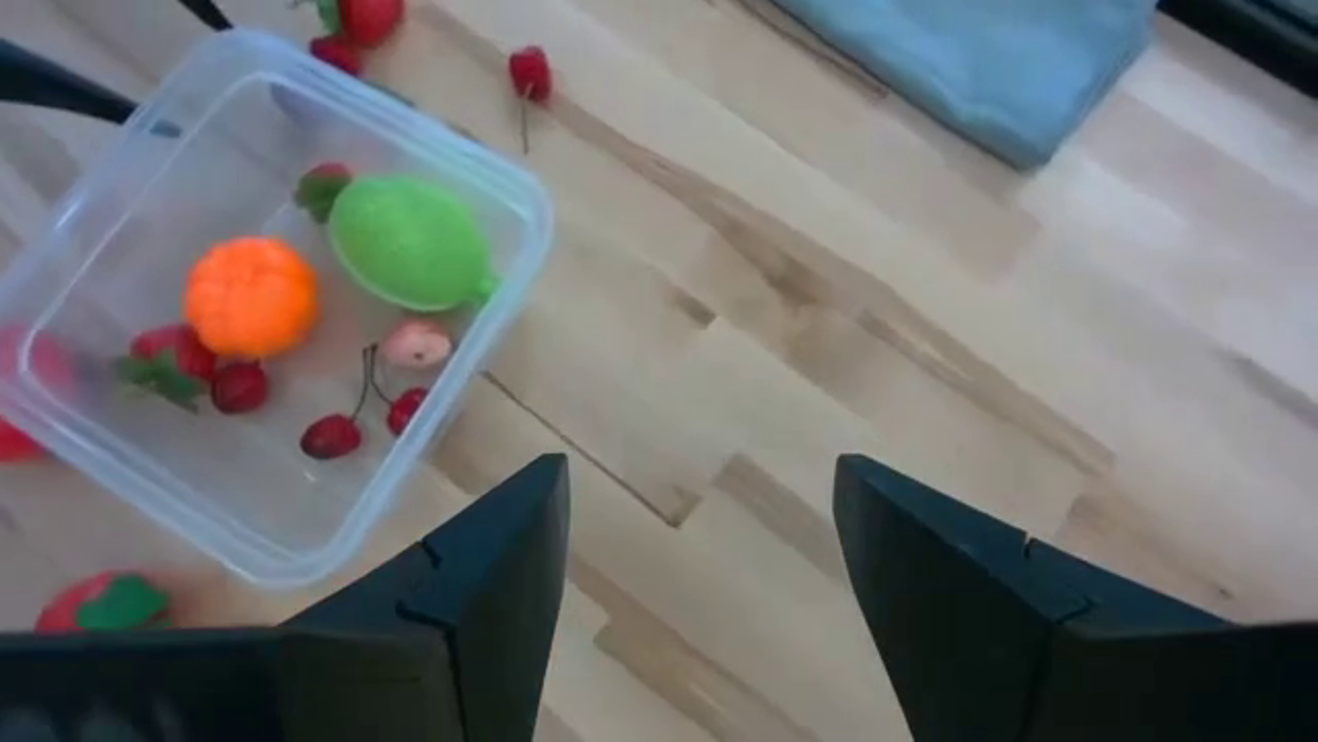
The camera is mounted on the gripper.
Would sliding the loose cherry located at (532, 75) a little leftward in the image bring it nearer to the orange ball? Answer: Yes
Turn the image a quarter turn counterclockwise. Which of the orange ball or the loose cherry located at (532, 75) would then be further left? Answer: The loose cherry
If the image is read out row by row starting from the top, is the orange ball reached after the loose cherry located at (532, 75)? Answer: Yes
For someone facing the camera, would it be right to tell them the orange ball is on their right compared to the loose cherry located at (532, 75)? Answer: Yes
With the camera turning rightward, would whatever is at the centre of the current view leave the shot earlier or later than the green fruit located at (412, 235)? Answer: Later
